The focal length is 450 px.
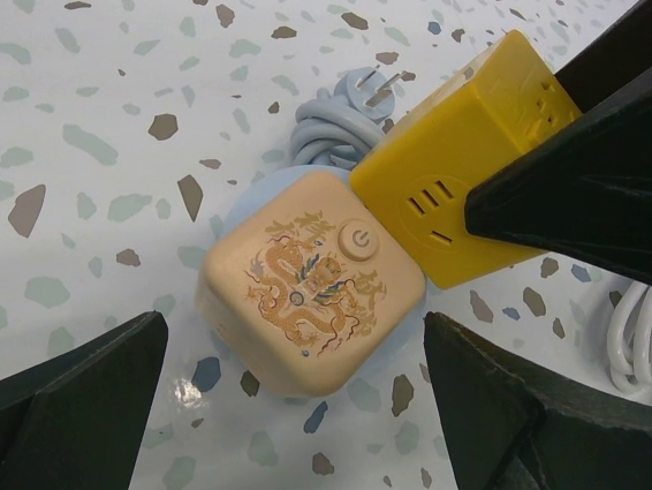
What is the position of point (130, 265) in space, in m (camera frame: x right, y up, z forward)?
(-0.091, -0.010, 0.208)

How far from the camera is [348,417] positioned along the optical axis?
21.1cm

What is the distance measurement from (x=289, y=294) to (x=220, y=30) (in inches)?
8.89

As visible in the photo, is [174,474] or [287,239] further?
[174,474]

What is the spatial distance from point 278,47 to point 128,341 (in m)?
0.239

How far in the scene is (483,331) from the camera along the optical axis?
0.836 ft

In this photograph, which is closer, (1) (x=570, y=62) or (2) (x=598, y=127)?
(2) (x=598, y=127)

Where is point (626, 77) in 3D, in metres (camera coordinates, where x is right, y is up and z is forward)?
(0.102, 0.057, 0.153)

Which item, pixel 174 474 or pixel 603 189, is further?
pixel 174 474

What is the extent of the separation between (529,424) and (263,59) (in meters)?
0.270

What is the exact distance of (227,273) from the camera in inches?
5.02

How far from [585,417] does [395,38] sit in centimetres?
32.8

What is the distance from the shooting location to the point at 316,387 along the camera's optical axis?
0.419 ft

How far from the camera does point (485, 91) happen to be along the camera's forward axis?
126 millimetres

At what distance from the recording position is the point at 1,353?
17.7 cm

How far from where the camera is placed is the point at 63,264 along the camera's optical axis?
0.652 ft

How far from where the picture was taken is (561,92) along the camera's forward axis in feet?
0.523

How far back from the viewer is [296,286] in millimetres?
132

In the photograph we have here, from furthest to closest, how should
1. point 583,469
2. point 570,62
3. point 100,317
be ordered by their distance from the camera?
1. point 100,317
2. point 570,62
3. point 583,469

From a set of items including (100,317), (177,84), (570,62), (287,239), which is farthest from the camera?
(177,84)

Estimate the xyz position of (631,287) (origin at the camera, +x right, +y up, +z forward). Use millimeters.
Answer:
(188, -26, 276)

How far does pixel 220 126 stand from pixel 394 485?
0.207 meters

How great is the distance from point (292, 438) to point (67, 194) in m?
0.156
